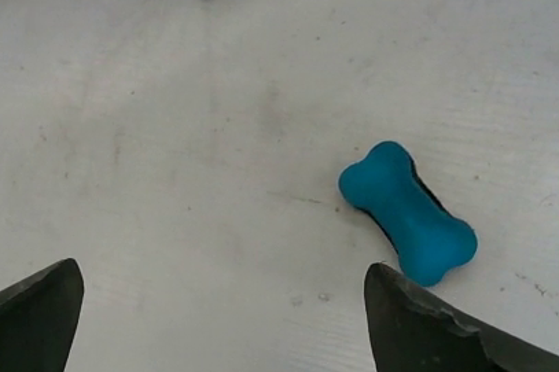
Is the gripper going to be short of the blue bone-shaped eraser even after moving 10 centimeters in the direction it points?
no
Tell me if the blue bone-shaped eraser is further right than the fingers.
yes
